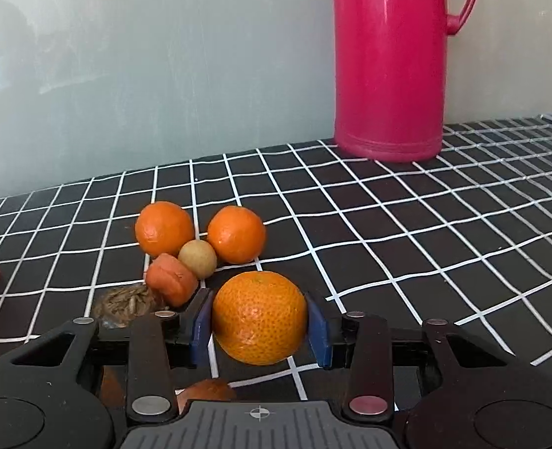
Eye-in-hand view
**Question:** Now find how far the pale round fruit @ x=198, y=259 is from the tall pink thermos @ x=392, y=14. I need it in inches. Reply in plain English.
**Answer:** The pale round fruit @ x=198, y=259 lies at a distance from the tall pink thermos @ x=392, y=14 of about 11.8 in.

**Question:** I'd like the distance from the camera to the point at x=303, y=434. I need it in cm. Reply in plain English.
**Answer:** The camera sees the point at x=303, y=434 at a depth of 5.5 cm.

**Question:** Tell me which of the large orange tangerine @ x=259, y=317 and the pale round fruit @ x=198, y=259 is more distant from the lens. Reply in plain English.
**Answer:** Comparing the large orange tangerine @ x=259, y=317 with the pale round fruit @ x=198, y=259, the object at greater depth is the pale round fruit.

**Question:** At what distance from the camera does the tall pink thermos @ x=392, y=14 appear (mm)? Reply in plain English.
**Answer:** The tall pink thermos @ x=392, y=14 appears at a camera distance of 318 mm.

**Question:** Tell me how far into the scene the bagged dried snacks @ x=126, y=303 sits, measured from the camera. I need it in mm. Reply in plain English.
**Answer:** The camera sees the bagged dried snacks @ x=126, y=303 at a depth of 186 mm.

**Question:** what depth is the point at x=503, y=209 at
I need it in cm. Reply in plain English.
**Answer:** Along the camera's viewing axis, the point at x=503, y=209 is 29.5 cm out.

